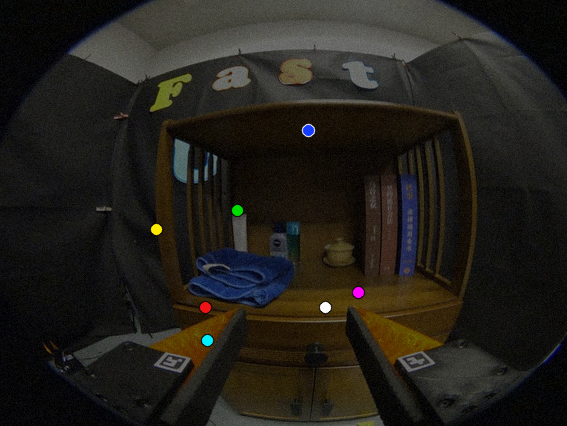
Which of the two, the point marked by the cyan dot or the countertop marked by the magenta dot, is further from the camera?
countertop marked by the magenta dot
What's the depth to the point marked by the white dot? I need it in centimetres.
32.8
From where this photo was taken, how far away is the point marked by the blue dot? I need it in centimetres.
41.5
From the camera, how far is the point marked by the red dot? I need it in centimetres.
33.2
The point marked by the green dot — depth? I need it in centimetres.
69.0
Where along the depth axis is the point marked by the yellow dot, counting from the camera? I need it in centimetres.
110.0
